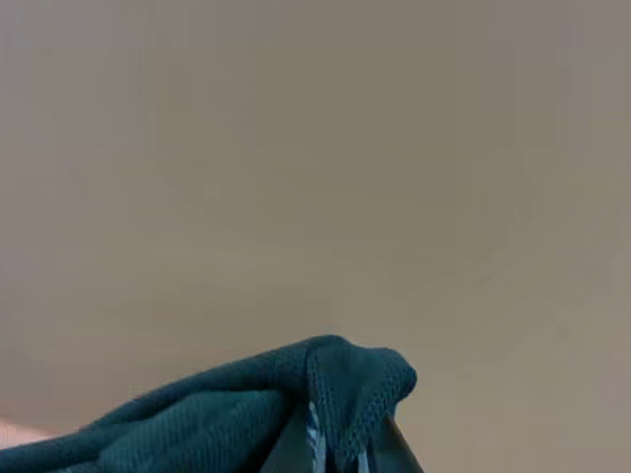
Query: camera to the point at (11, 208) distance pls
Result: Maybe 46.6 cm.
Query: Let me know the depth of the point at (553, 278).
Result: I'd say 30.9 cm.
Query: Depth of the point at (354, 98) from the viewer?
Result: It's 29.5 cm away.
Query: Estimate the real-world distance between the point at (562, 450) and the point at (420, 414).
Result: Roughly 11.2 cm in a straight line.
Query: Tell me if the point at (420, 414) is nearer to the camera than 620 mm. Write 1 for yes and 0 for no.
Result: 1
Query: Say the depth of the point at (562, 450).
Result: Estimated at 38.4 cm.
